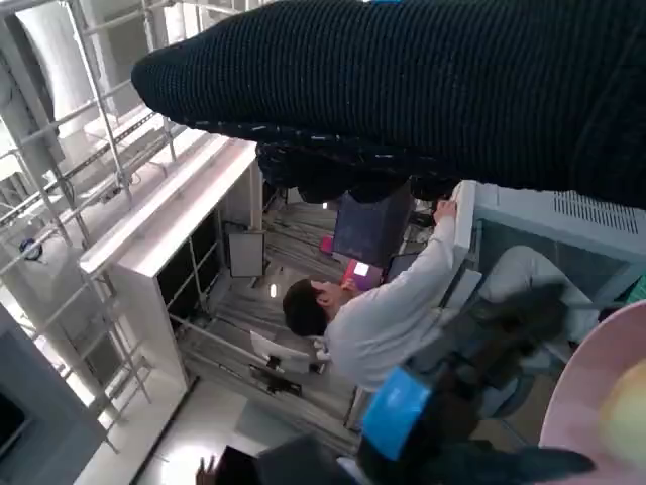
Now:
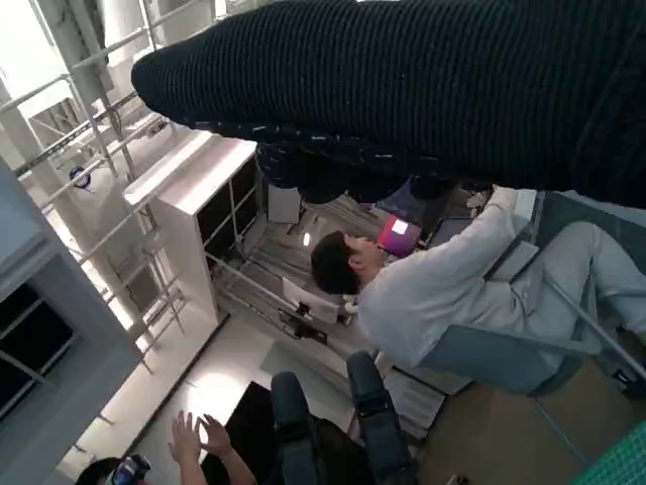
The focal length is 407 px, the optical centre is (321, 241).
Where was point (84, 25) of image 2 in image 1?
[32, 102]
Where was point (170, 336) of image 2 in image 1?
[135, 409]
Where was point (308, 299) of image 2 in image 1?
[278, 351]
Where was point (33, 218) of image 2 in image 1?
out of view
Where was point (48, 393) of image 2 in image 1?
out of view
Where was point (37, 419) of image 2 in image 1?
out of view
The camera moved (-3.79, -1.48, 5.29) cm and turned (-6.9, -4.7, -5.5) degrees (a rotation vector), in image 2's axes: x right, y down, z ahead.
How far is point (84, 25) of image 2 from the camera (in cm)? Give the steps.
Same point in image 1: (32, 102)
Lens distortion: small
With the camera's turn undone = (32, 102) rotated by (6.9, 4.7, 5.5) degrees = (83, 28)
Parallax in y = 28 - 25 = 3 px, too small to triangulate
Depth by eye ≈ 205.8 cm
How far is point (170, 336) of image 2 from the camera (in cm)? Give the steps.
Same point in image 1: (135, 409)
Lens distortion: small
With the camera's turn undone = (135, 409) rotated by (6.9, 4.7, 5.5) degrees = (168, 334)
Parallax in x = 168 - 170 = -2 px, too small to triangulate
Depth by eye ≈ 443.0 cm
